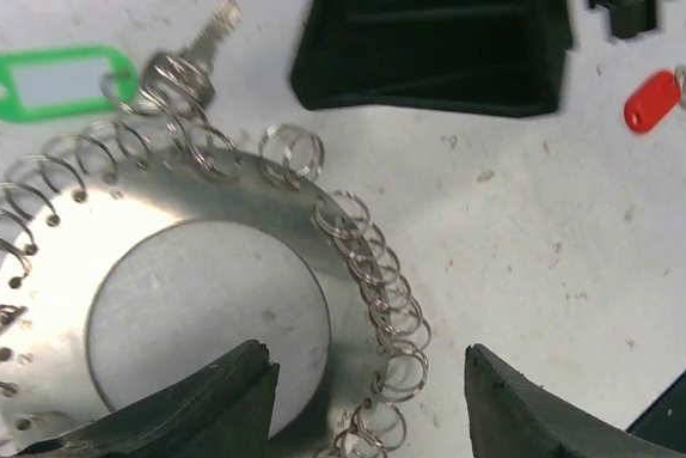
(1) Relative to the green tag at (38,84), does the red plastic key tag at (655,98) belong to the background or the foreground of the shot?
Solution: The background.
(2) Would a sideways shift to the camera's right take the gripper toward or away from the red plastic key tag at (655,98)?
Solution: Toward.
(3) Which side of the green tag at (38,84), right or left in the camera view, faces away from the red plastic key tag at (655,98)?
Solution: Left.
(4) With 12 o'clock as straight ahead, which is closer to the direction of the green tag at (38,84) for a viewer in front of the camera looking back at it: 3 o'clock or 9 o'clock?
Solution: 3 o'clock.
